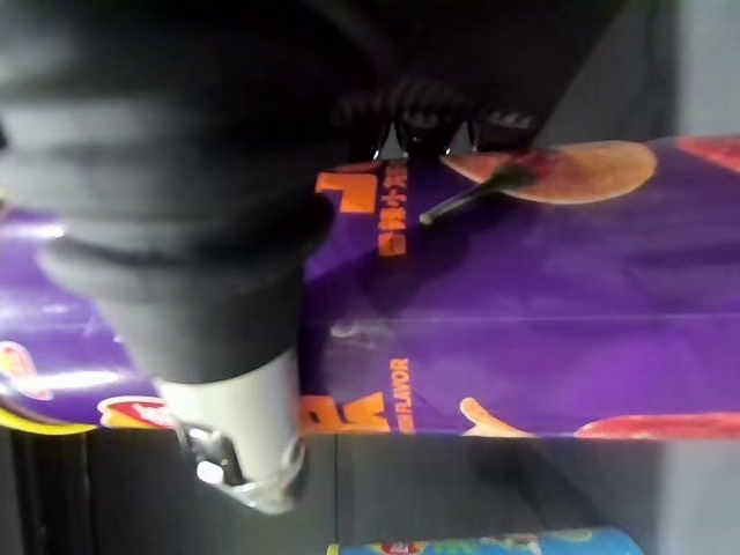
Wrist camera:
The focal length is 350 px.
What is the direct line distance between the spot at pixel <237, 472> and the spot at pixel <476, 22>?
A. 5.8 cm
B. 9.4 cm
B
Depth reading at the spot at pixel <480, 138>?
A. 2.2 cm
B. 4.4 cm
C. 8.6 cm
C
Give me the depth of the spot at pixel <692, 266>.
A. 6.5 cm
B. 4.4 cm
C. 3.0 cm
A
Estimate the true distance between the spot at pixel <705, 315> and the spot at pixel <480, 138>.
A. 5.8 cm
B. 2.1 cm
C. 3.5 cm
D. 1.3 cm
A
